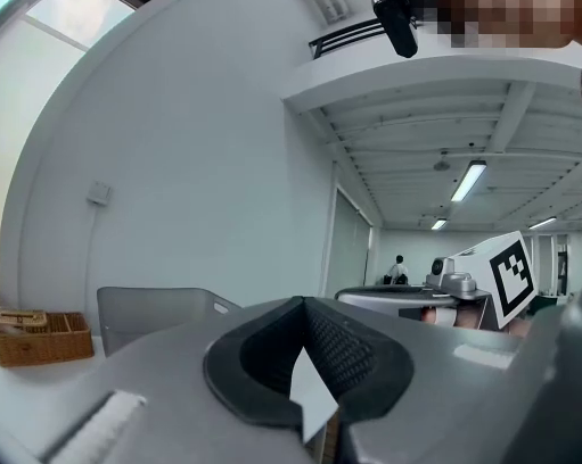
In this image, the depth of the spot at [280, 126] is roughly 1217 mm.
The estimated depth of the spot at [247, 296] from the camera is 1076 mm.
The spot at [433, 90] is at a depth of 881 mm.
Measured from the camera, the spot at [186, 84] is 616 mm away.
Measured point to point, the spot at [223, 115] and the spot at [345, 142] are 1554 mm apart.
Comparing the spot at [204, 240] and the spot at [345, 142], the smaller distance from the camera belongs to the spot at [204, 240].
